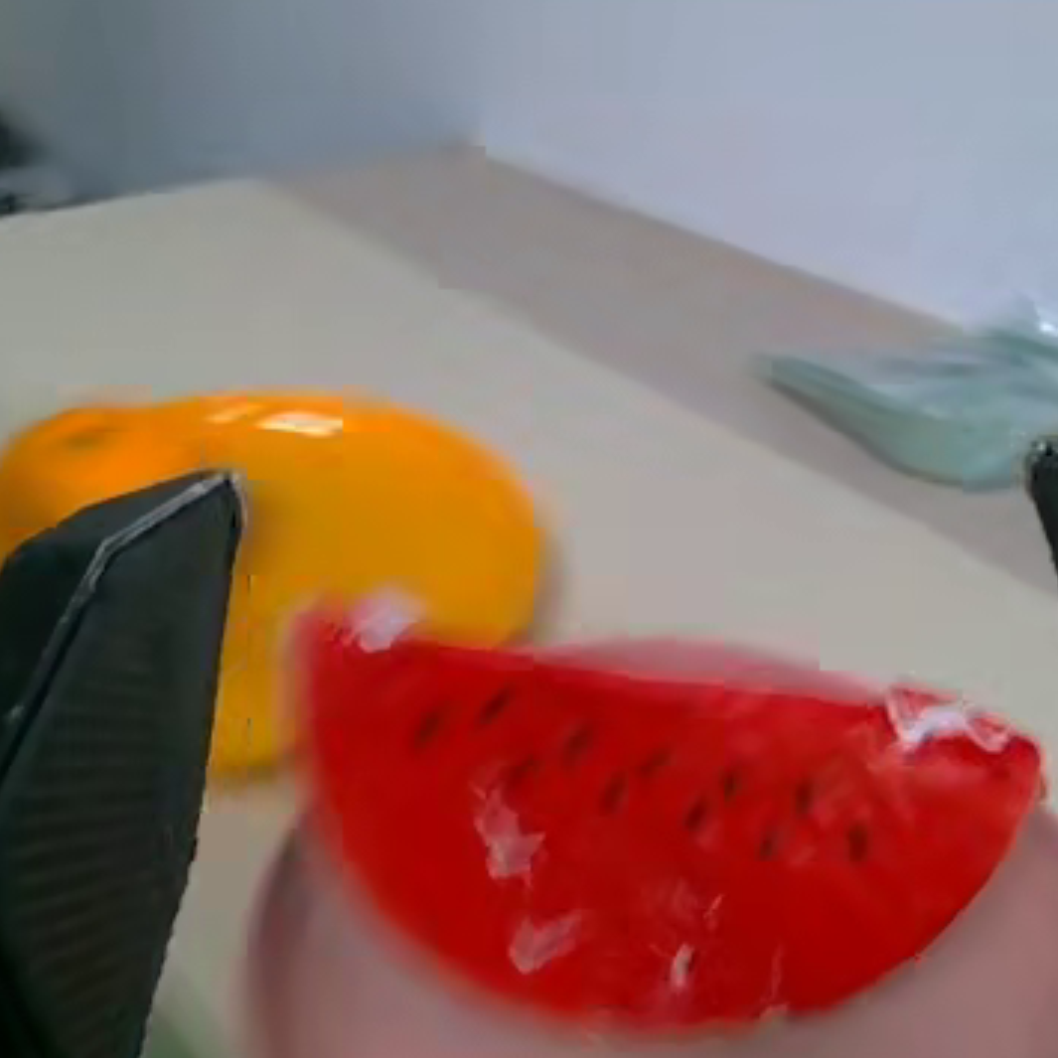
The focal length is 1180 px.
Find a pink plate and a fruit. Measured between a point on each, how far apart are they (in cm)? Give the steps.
Pink plate: pixel (1026, 1035), depth ≈ 24.3 cm
Fruit: pixel (642, 850), depth ≈ 22.3 cm
Offset in the image plane ≈ 9.5 cm
Depth offset = 24.3 - 22.3 = 2.0 cm
Total distance = √(offset in the image plane² + depth offset²) = √(9.5² + 2.0²) = 9.7 cm
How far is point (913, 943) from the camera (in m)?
0.236
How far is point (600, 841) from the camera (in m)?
0.222
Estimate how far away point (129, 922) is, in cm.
7.3
